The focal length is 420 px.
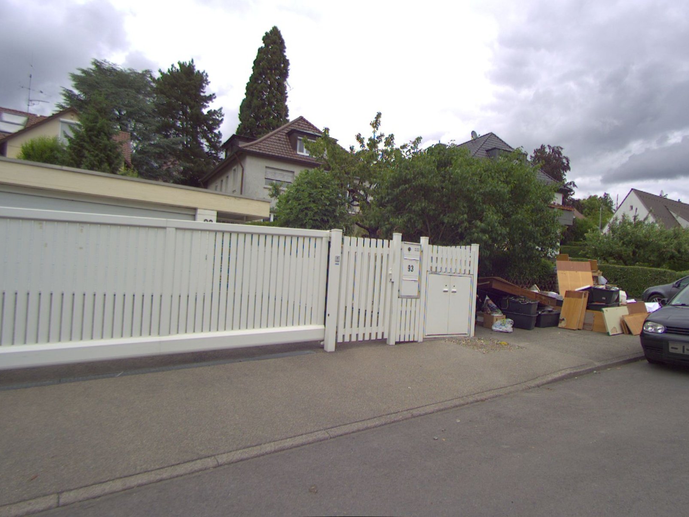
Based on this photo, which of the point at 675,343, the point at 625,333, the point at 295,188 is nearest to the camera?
the point at 675,343

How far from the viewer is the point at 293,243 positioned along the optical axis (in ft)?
19.8

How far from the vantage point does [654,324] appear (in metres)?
6.40

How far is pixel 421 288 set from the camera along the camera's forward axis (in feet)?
23.6

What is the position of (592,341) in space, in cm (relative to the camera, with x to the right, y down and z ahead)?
(464, 149, 781)

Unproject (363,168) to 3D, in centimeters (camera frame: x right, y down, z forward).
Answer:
(59, -263, 1294)

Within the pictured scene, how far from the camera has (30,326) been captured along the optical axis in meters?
4.40

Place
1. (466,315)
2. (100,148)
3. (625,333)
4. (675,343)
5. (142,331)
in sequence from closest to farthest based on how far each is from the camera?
(142,331)
(675,343)
(466,315)
(625,333)
(100,148)

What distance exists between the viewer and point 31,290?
4375 mm

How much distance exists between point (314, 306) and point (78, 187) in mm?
6941

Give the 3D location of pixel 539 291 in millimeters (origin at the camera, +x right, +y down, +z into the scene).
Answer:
(4892, 778, 10516)

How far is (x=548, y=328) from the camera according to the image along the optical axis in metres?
9.17

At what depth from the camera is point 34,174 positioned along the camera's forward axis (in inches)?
367

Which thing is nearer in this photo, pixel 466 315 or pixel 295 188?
pixel 466 315

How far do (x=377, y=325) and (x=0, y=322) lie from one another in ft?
15.2

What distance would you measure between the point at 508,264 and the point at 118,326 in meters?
9.59

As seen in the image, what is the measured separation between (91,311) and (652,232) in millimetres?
25366

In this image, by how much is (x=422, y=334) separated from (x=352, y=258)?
6.32 ft

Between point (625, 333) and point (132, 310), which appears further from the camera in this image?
point (625, 333)

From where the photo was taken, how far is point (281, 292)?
593cm

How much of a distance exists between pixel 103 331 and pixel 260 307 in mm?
1832

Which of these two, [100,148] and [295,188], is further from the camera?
[100,148]

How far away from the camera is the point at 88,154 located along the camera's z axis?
16.6 metres
